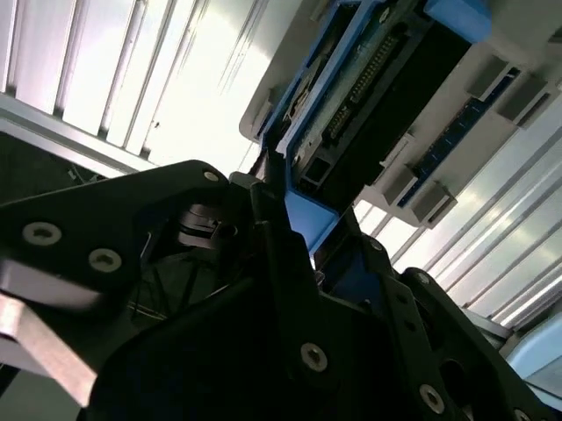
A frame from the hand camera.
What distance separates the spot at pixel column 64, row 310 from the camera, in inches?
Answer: Estimated at 2.4 in.
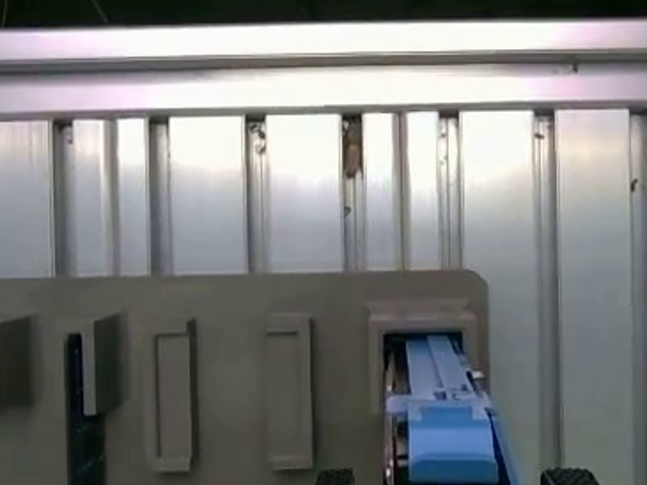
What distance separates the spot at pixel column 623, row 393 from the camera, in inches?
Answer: Estimated at 11.1 in.
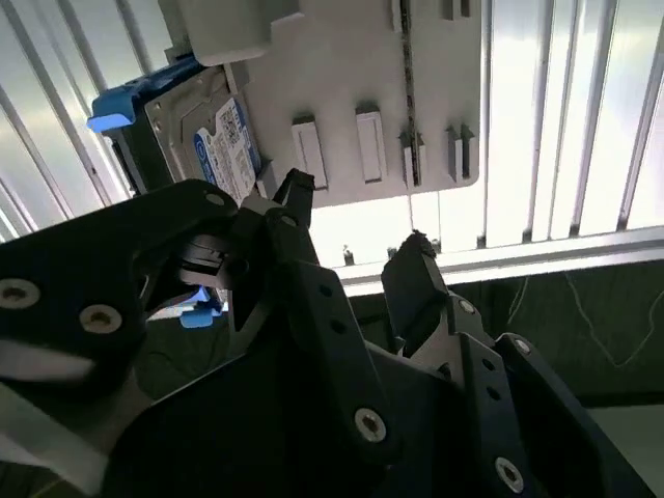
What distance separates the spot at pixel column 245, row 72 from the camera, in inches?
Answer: Estimated at 11.1 in.
